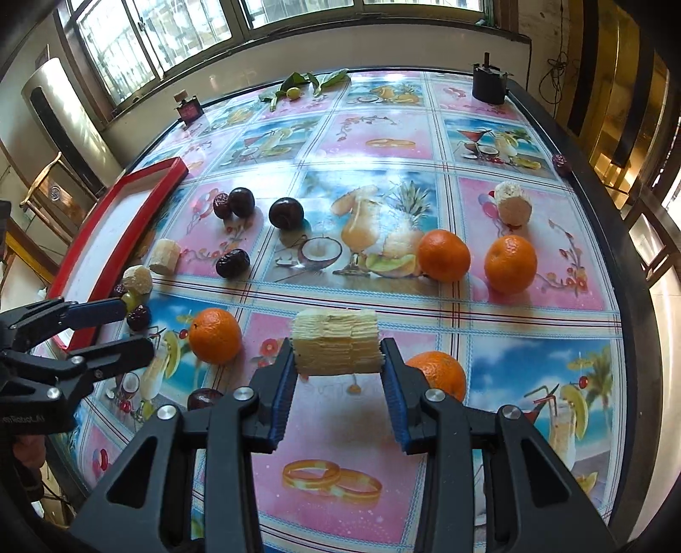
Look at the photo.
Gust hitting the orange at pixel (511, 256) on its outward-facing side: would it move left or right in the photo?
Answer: Left.
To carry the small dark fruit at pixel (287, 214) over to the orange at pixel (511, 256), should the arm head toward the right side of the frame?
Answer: Yes.
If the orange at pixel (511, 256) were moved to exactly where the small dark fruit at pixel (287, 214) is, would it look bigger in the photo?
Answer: No.
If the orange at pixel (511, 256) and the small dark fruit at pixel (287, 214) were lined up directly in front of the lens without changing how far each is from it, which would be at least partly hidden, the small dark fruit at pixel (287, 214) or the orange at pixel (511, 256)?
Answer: The small dark fruit.
